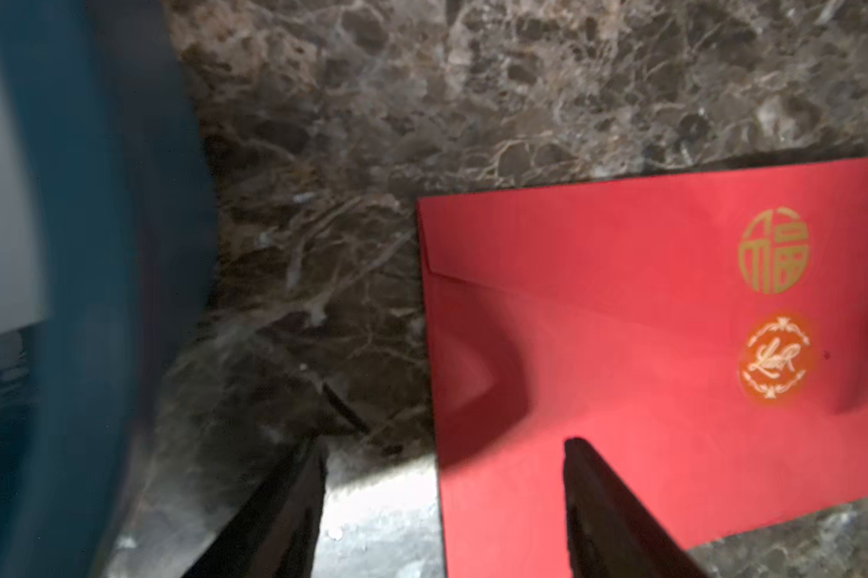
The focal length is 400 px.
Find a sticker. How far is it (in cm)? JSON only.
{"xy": [775, 238], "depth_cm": 12.2}
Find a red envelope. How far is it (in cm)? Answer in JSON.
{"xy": [724, 324], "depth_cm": 12.0}
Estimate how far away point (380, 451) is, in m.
0.100
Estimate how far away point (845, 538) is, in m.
0.143
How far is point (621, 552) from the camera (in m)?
0.068
